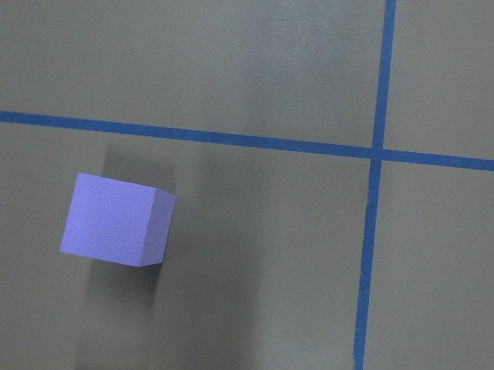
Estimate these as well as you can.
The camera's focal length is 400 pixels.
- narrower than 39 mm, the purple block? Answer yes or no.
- no
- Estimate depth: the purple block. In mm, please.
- 297 mm
